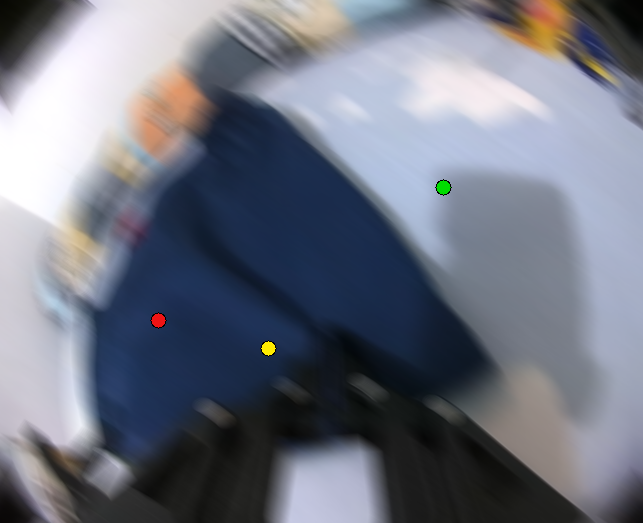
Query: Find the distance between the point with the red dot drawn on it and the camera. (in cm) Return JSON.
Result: {"result_cm": 16}
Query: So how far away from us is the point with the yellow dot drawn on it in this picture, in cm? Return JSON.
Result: {"result_cm": 13}
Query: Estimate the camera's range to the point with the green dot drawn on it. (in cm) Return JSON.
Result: {"result_cm": 13}
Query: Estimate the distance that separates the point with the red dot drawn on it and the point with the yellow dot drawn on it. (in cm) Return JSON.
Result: {"result_cm": 11}
